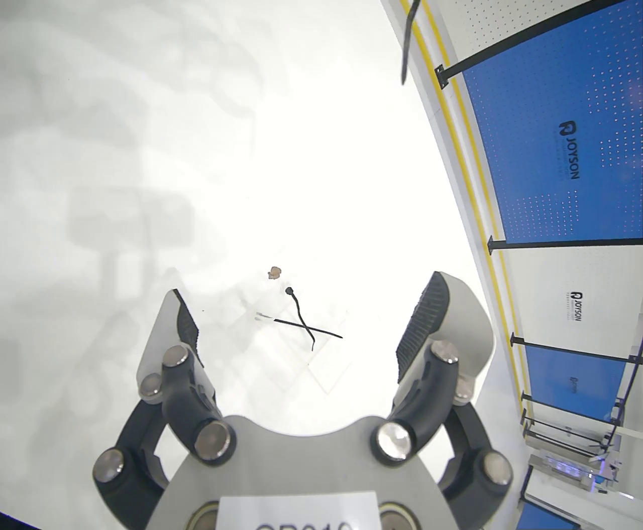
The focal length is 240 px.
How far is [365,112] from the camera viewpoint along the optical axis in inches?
11.46

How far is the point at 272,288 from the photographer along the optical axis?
22.1 cm

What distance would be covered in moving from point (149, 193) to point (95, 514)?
216mm

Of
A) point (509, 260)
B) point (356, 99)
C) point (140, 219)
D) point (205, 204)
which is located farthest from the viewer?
point (509, 260)

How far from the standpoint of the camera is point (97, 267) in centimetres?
14.7

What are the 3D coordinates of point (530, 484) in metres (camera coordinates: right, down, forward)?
(3.083, 3.140, 3.139)

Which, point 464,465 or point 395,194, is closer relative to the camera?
point 464,465

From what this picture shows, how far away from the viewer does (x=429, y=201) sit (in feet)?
1.265

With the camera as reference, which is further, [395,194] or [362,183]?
[395,194]

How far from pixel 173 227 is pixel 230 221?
4.1 cm

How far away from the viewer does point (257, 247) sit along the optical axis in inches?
8.32

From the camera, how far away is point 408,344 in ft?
0.301

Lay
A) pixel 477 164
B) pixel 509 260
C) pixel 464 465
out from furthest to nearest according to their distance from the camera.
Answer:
pixel 509 260, pixel 477 164, pixel 464 465

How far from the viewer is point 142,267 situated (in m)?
0.162

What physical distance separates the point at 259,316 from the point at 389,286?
7.30 inches

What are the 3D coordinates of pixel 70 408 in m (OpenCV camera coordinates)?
(-0.147, 0.088, 0.139)

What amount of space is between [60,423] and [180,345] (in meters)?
0.136

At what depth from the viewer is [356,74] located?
28.0 centimetres

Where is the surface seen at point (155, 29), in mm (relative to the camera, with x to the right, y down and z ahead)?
(-111, -164, 159)

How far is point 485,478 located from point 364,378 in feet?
0.855

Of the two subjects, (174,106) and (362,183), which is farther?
(362,183)

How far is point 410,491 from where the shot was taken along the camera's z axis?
0.167 ft

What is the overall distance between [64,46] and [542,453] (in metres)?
5.571
